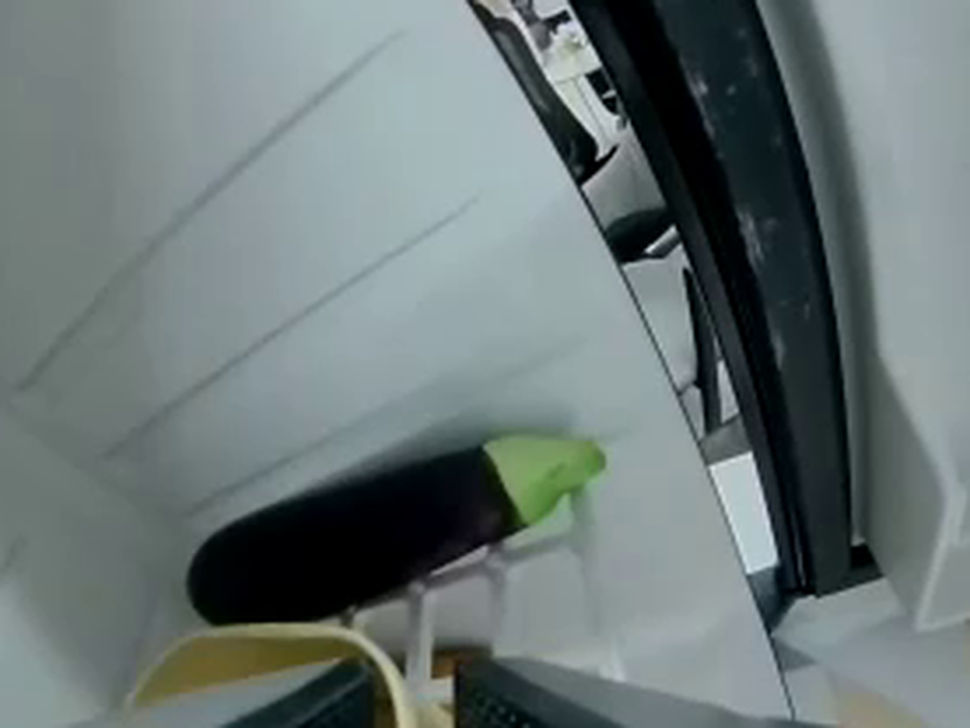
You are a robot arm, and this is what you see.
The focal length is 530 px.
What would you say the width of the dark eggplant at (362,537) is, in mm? About 38 mm
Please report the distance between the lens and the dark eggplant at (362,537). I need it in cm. About 16.7 cm
